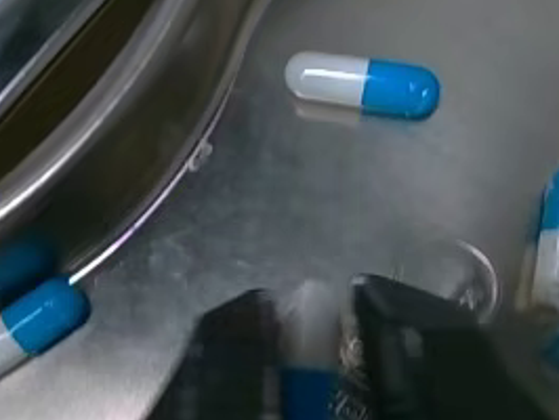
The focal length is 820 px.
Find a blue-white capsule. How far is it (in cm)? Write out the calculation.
Pixel: (370, 87)
Edge pixels: (287, 76), (437, 94)
Span in pixels = sqrt((437 - 287)**2 + (94 - 76)**2) = 151 px
Actual span ~ 2.3 cm
Depth = focal length * actual span / span in pixels = 820 * 2.3 / 151 = 12.5 cm
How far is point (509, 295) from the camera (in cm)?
11.7
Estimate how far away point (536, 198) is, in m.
0.120
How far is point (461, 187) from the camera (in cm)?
12.1
